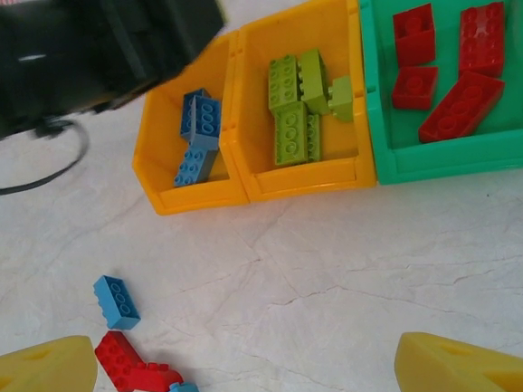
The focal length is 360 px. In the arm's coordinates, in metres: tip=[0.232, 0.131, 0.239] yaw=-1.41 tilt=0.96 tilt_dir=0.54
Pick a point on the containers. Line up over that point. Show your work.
Containers: pixel (301, 186)
Going straight down, the gripper lands at: (378, 363)
Gap right in the picture: about -0.039 m
Gap up in the picture: about 0.151 m
Picture right, in the arm's axes = (cos(yaw), sin(yaw)) = (cos(-1.41), sin(-1.41)) = (0.160, -0.987)
Picture up, in the arm's axes = (-sin(yaw), cos(yaw)) = (0.987, 0.160)
Move = gap right * picture right + gap up * picture up = -0.039 * (0.160, -0.987) + 0.151 * (0.987, 0.160) = (0.143, 0.063) m
Goal = tip + move = (0.232, 0.131) + (0.143, 0.063) = (0.375, 0.194) m
Distance to move = sqrt(0.143^2 + 0.063^2) = 0.156 m
Already lined up (within 0.02 m)? 0.156 >= 0.02, so no
